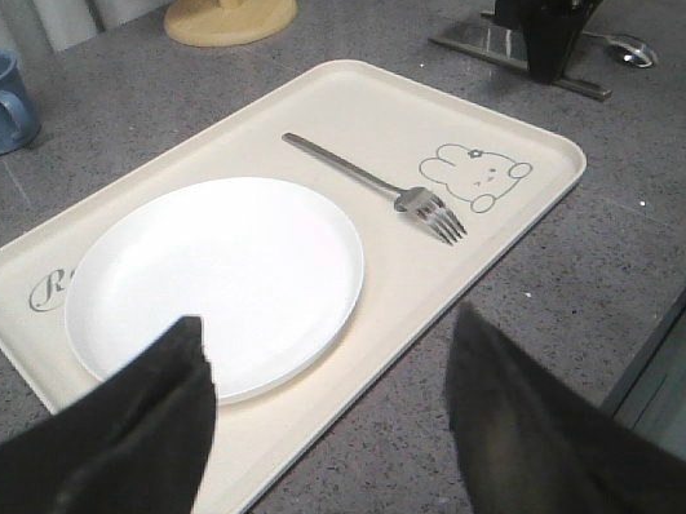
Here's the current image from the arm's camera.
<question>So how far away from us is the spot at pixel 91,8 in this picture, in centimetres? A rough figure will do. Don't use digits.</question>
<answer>Seventy-two centimetres</answer>
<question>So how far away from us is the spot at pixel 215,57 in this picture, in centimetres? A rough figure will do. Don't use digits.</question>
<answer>Sixty-five centimetres</answer>
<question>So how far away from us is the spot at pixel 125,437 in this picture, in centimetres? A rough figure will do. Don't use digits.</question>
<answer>Eight centimetres</answer>
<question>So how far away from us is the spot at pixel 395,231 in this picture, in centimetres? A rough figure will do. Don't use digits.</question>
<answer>Forty-three centimetres</answer>
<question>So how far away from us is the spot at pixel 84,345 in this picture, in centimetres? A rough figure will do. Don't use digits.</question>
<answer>Thirty-seven centimetres</answer>
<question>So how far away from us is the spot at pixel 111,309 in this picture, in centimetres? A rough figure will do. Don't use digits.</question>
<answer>Forty centimetres</answer>
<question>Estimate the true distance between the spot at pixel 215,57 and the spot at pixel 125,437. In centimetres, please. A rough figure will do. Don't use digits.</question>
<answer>Sixty-two centimetres</answer>
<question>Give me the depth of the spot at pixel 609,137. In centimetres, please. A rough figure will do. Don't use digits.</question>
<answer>Forty-eight centimetres</answer>
